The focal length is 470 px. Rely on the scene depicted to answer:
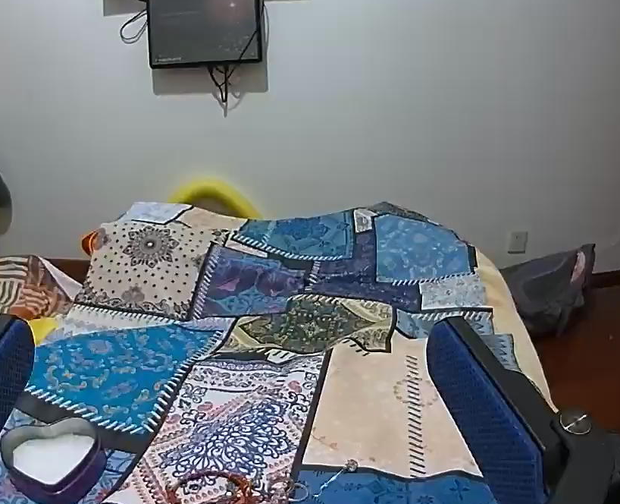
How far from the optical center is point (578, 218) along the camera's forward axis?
1788 mm

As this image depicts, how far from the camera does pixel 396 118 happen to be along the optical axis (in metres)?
1.614

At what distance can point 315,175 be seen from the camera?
168.3cm

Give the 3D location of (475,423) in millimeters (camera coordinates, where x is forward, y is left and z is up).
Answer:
(101, -40, -41)

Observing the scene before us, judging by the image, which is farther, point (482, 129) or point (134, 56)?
point (482, 129)

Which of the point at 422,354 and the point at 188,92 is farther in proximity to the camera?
the point at 188,92

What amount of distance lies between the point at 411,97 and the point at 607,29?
0.956 metres

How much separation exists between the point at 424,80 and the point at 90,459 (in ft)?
5.128

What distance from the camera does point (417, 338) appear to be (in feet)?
2.102

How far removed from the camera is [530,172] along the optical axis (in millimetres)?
1704

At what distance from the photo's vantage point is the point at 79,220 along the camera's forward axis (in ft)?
5.614

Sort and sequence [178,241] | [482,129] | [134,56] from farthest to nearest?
[482,129], [134,56], [178,241]

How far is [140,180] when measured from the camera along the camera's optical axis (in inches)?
65.43

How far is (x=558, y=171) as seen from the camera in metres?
1.707

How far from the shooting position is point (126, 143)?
1608mm

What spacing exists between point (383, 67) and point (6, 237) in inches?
66.75

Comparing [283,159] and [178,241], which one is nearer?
[178,241]

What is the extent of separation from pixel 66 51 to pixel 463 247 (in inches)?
59.84

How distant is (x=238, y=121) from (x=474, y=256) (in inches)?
40.27

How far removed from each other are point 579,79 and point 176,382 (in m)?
1.822

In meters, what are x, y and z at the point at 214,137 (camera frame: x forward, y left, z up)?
(1.616, 0.340, 0.410)

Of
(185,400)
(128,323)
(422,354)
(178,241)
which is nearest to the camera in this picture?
(185,400)

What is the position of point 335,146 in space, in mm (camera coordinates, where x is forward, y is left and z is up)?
(1644, -95, 370)
